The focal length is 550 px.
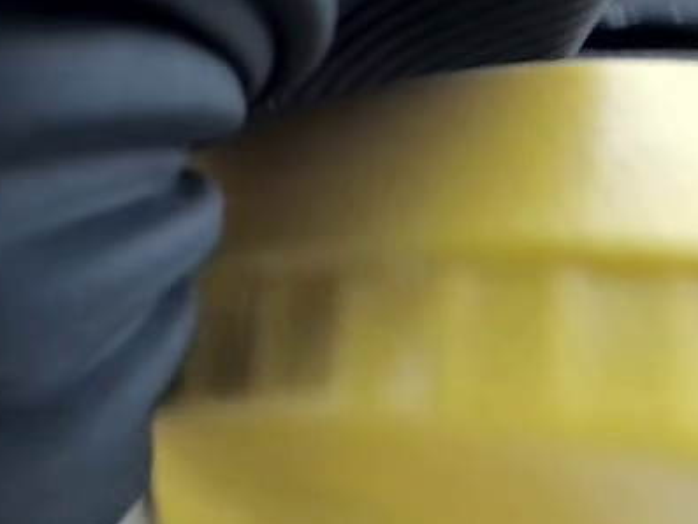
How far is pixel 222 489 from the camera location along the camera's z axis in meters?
0.10

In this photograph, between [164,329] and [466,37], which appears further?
[466,37]

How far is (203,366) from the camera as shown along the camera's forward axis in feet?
0.27

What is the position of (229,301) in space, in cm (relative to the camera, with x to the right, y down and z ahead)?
(-1.9, 0.6, 8.6)

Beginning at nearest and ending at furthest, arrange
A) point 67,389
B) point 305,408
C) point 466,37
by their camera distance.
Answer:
point 67,389, point 305,408, point 466,37

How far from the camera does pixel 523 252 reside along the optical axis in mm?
81

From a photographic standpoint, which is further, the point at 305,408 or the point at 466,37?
the point at 466,37

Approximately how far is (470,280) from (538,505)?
62 millimetres

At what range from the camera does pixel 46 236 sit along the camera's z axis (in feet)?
0.17

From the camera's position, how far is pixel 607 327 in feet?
0.25

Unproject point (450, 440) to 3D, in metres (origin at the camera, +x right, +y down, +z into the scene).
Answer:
(0.016, 0.028, 0.090)

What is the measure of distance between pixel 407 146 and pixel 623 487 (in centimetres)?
6.0

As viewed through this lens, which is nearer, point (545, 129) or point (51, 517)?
point (51, 517)

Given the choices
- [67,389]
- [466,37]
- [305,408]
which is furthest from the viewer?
[466,37]

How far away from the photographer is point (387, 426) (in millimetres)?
82

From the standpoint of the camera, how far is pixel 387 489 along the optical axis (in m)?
0.11

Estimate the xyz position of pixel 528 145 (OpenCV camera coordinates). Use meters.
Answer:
(0.028, -0.019, 0.097)

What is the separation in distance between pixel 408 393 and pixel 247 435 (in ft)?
0.09

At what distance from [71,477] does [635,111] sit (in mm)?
110

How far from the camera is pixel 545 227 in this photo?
0.08m

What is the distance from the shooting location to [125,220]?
2.34 inches
